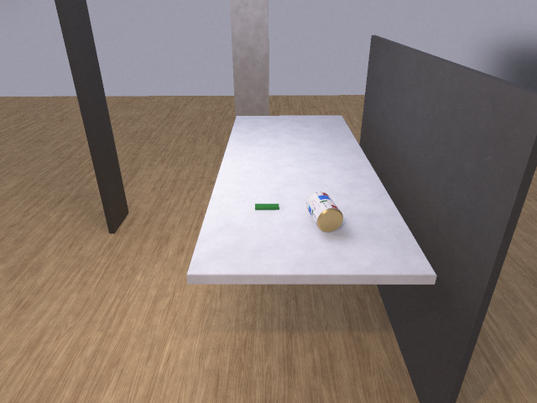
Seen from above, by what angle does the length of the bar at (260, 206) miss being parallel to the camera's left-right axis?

roughly 0 degrees

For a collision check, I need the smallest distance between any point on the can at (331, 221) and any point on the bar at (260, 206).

roughly 8.7cm

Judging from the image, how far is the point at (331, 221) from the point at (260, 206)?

roughly 23.8cm

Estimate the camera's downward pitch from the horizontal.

roughly 28 degrees

